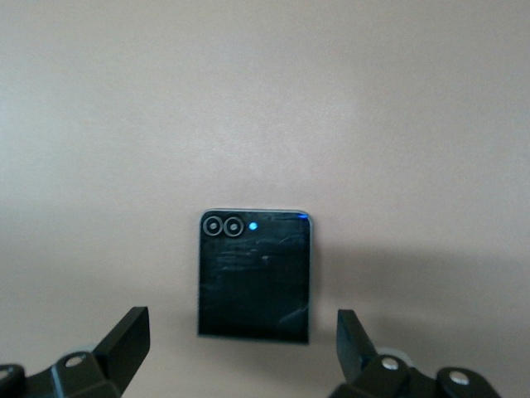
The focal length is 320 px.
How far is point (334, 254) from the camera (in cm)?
20.8
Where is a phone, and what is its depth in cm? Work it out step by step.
Pixel: (254, 256)
Edges: (252, 338), (256, 210)
Span in pixels = √((256 − 252)² + (338 − 210)²) = 128 px
Actual span ≈ 8.1 cm
Depth = focal length × actual span / span in pixels = 320 × 8.1 / 128 = 20.2 cm
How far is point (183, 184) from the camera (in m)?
0.223
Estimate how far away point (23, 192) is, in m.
0.241
